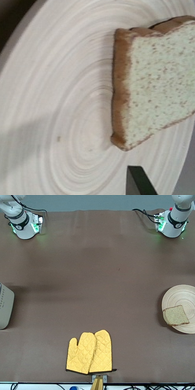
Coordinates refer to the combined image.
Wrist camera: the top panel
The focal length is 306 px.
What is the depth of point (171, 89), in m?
0.30
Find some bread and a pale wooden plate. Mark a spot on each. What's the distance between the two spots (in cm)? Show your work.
Bread: pixel (167, 78), depth ≈ 29.0 cm
Pale wooden plate: pixel (53, 113), depth ≈ 22.8 cm
Difference in the image plane ≈ 11.1 cm
Depth difference = 29.0 - 22.8 = 6.2 cm
Distance = √(difference in the image plane² + depth difference²) = √(11.1² + 6.2²) = 12.7 cm
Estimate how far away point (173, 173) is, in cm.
36.0
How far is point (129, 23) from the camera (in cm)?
26.5
